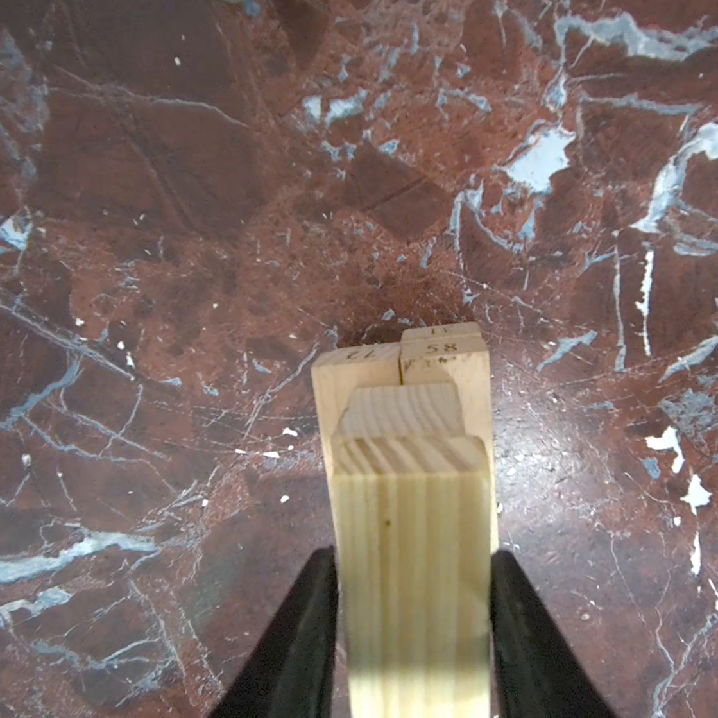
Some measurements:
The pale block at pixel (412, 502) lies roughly 2.7 centimetres from the fingertips.
